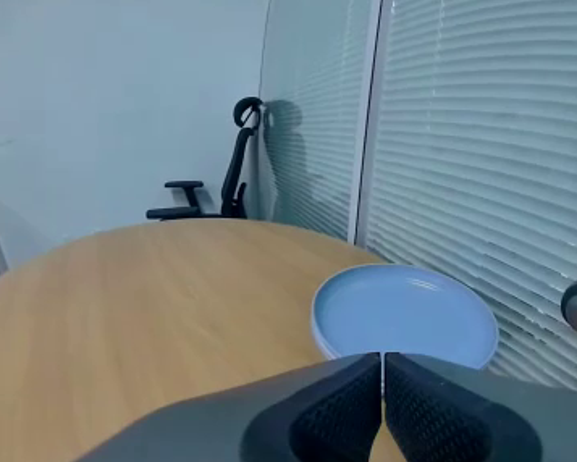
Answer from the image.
**Question:** Point to the plate.
**Answer:** (404, 315)

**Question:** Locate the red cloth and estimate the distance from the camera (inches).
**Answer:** Red cloth not found

**Question:** Do you think the spot at pixel (269, 173) or the spot at pixel (159, 294) is closer to the camera?
**Answer:** spot at pixel (159, 294)

**Question:** How far does the spot at pixel (354, 226) sit from the spot at pixel (283, 60), in inches? Just the number.
**Answer:** 38.1

